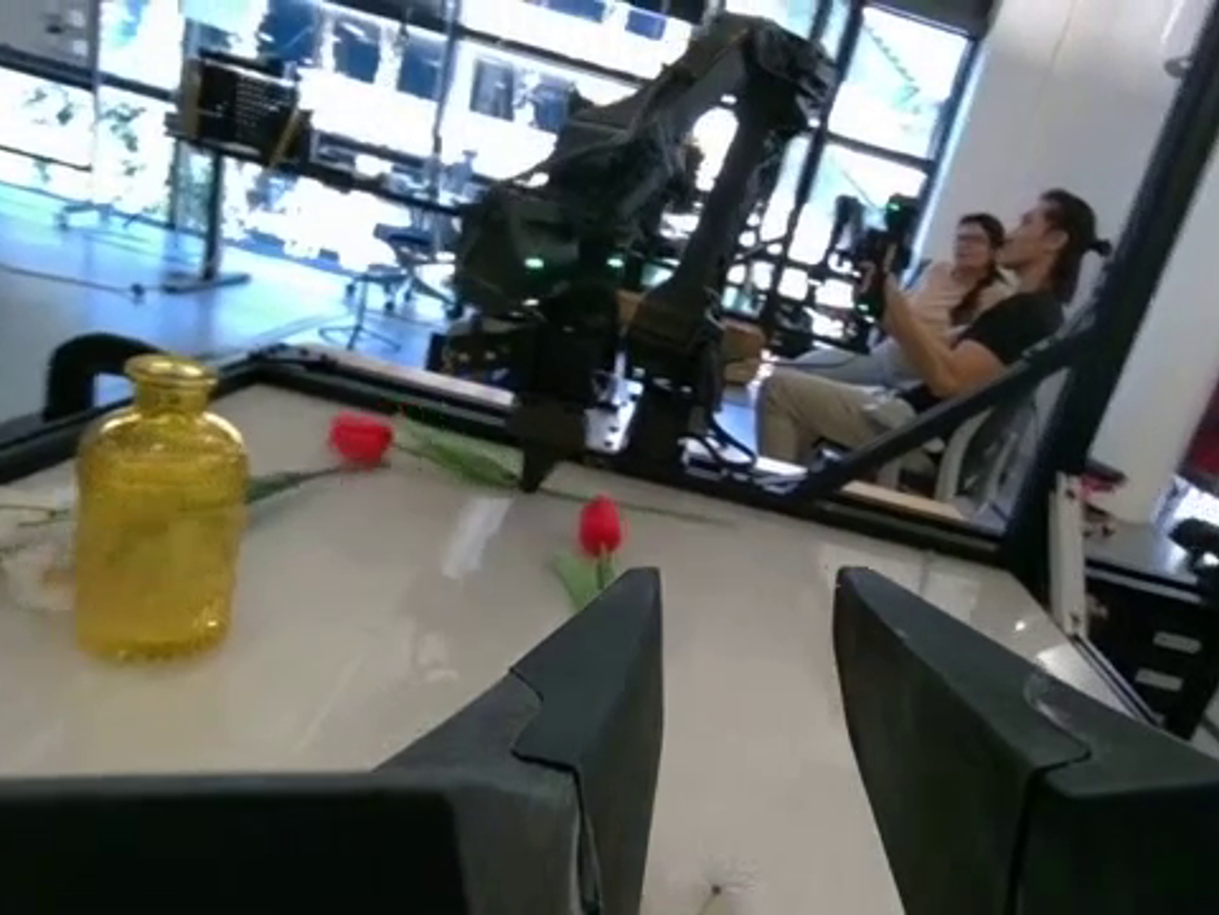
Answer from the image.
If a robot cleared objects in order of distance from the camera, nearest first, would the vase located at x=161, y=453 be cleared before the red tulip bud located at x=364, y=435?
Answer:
Yes
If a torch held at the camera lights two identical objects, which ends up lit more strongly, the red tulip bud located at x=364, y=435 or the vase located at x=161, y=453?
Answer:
The vase
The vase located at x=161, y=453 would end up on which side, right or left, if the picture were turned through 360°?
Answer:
Left
